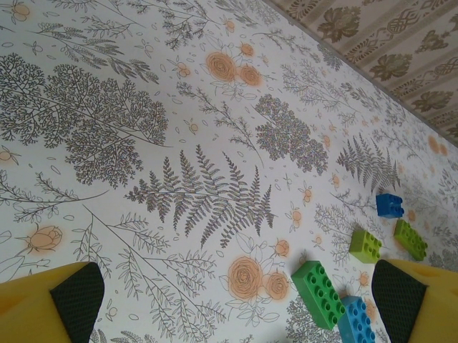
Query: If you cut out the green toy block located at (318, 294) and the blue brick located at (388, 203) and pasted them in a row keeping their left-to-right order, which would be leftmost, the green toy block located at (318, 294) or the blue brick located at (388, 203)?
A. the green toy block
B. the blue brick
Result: A
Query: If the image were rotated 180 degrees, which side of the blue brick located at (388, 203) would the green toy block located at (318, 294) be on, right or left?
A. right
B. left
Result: A
